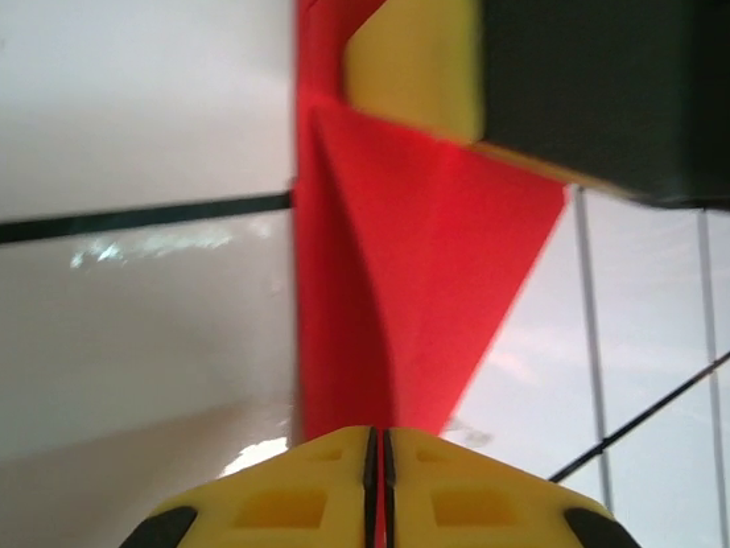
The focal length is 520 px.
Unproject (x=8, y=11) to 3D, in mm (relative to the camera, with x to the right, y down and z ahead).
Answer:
(-57, -42, 83)

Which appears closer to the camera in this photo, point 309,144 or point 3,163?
point 3,163

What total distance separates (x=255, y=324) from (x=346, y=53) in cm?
6.2

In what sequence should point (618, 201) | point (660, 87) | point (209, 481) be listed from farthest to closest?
point (618, 201) > point (209, 481) > point (660, 87)

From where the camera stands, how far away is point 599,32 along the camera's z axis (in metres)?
0.080

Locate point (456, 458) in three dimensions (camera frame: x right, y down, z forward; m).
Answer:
(0.013, 0.027, 0.077)

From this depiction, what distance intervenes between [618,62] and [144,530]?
93 mm

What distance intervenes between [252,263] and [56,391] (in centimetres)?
4.1

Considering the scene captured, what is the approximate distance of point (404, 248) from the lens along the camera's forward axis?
0.428ft

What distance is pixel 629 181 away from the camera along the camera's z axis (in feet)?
0.274

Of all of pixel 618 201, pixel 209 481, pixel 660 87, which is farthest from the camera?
pixel 618 201

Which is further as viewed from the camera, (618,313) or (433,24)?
(618,313)

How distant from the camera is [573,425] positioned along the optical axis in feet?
0.584

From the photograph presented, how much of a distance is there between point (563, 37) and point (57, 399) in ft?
0.336

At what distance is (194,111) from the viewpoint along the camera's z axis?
0.101 m

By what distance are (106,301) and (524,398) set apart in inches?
4.82

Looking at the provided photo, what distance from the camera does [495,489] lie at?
0.070 meters

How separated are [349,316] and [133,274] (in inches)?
1.86

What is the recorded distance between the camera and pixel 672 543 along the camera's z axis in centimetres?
22.3

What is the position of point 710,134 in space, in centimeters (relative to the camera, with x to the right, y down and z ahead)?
(5.7, -2.3, 8.3)

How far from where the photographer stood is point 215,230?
10.4 centimetres

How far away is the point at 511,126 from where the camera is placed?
0.284 feet
